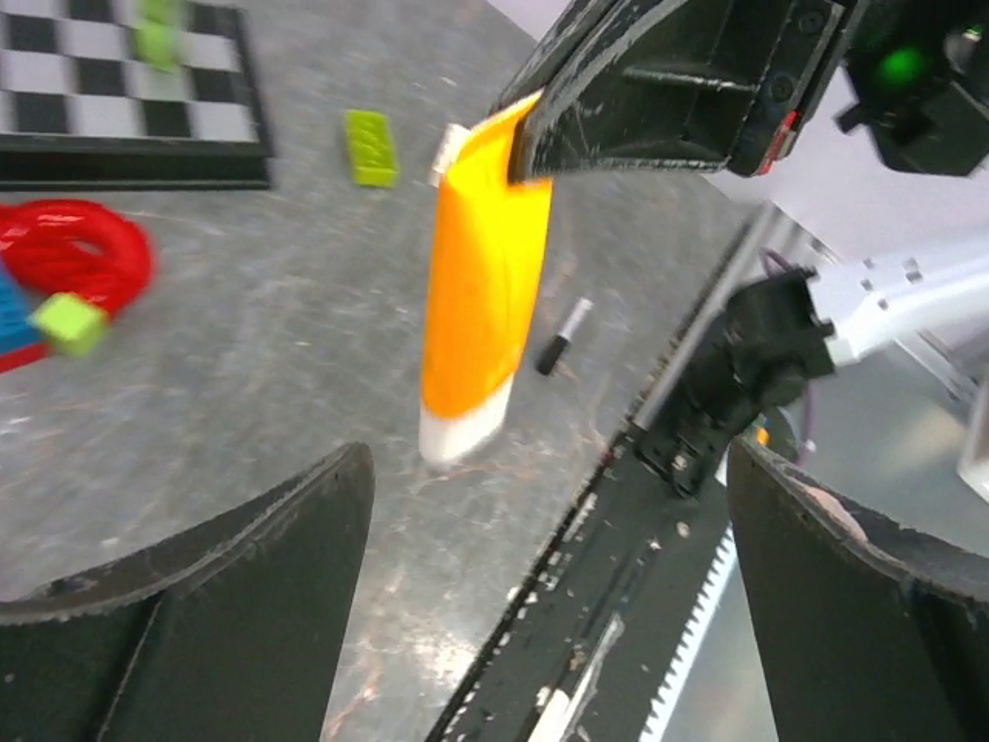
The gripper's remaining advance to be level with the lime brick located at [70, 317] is 8 inches.
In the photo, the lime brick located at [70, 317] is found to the left of the gripper.
